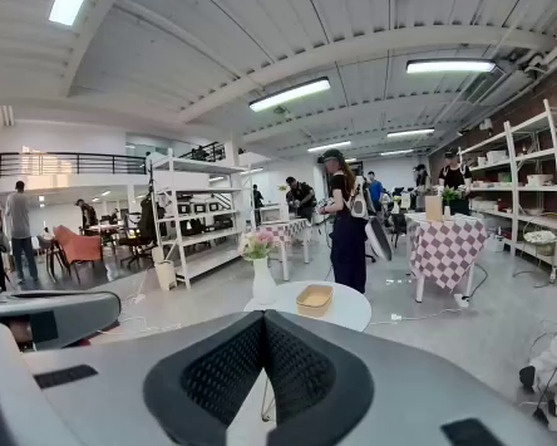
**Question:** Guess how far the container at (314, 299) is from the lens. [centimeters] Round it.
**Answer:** Roughly 73 cm.

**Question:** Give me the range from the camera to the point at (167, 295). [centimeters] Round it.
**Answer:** Roughly 221 cm.

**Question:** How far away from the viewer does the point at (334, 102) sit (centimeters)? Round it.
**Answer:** Roughly 337 cm.

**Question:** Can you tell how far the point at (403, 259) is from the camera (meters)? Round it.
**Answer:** Roughly 2.72 m.

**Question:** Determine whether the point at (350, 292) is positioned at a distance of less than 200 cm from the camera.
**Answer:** Yes.

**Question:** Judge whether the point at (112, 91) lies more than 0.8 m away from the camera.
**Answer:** Yes.

